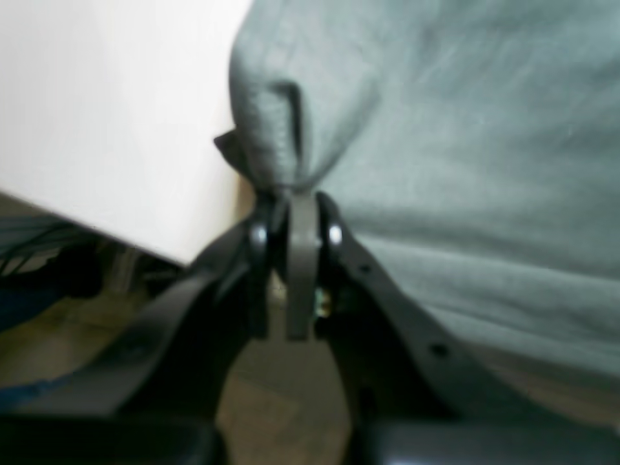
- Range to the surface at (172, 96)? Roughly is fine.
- 8 inches
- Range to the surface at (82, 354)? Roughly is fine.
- 39 inches
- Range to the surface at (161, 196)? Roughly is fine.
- 8 inches
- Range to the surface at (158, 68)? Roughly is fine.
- 8 inches
